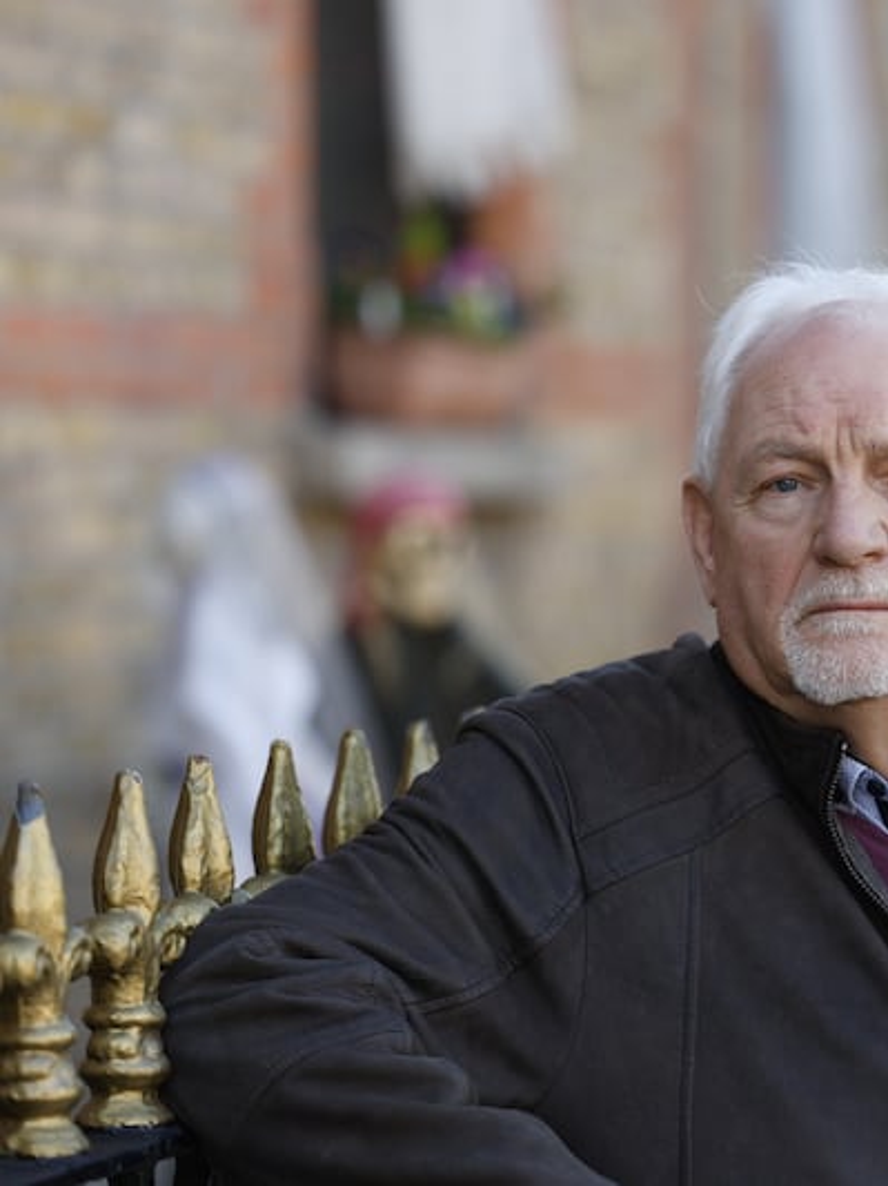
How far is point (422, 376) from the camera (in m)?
8.692
